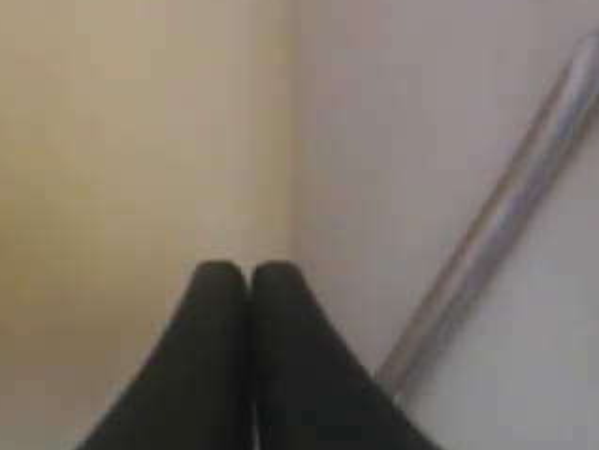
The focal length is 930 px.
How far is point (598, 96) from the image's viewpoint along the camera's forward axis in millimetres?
199

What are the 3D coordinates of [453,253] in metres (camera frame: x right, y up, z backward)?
(0.031, -0.005, -0.197)

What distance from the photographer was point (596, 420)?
178mm

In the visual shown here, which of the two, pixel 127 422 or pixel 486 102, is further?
pixel 486 102

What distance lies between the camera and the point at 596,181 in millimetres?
193

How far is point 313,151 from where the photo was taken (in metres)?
0.215

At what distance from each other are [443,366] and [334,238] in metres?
0.036

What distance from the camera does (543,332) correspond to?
18.6 centimetres

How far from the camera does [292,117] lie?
22.0cm

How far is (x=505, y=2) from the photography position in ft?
0.701

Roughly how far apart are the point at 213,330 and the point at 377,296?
9.7 centimetres

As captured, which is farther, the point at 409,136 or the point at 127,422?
the point at 409,136

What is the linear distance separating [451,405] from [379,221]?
0.041 m

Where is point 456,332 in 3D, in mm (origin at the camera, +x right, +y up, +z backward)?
(31, -21, -191)

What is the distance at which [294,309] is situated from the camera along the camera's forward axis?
0.349 feet

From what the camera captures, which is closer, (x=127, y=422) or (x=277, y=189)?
(x=127, y=422)

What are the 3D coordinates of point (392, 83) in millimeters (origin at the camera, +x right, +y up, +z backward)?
(22, 33, -215)

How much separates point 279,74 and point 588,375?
92 mm

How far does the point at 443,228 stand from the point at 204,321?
0.336ft

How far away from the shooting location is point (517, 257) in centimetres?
19.3
